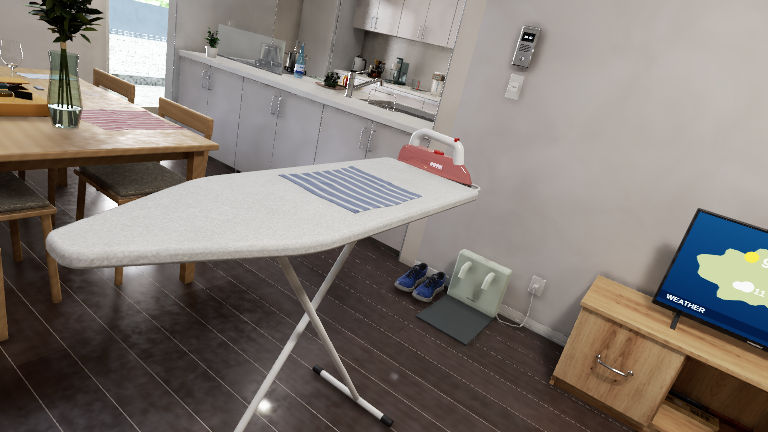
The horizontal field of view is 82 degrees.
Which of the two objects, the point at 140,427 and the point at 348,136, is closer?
the point at 140,427

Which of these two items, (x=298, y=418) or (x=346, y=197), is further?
(x=298, y=418)

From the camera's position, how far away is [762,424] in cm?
184.9

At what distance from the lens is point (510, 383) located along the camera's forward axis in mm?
1969

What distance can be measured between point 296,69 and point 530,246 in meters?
2.495

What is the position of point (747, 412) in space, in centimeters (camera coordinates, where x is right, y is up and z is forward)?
(156.4, -84.6, 191.3)

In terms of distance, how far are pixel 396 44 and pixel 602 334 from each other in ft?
16.523

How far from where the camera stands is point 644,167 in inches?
79.20

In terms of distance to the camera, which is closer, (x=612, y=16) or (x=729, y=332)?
(x=729, y=332)

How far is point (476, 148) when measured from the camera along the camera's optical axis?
2.451 metres

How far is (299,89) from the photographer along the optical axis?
309.7 cm

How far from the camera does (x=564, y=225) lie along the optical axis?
7.392ft

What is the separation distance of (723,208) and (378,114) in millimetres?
1836

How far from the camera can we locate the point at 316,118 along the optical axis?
121.17 inches

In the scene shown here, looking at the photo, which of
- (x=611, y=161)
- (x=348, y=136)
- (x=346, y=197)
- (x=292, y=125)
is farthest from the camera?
(x=292, y=125)

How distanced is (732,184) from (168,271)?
256.3cm

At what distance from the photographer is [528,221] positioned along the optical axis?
2354 mm

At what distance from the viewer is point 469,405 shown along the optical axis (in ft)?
5.848

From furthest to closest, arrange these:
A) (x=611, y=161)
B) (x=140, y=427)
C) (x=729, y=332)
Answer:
(x=611, y=161) > (x=729, y=332) > (x=140, y=427)

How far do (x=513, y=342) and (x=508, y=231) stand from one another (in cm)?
58.3

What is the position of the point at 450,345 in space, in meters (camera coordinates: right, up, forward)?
(0.320, -0.622, 2.136)

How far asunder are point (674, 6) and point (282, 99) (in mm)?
2388

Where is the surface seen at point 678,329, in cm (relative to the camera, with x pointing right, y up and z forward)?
(119.7, -46.1, 180.7)
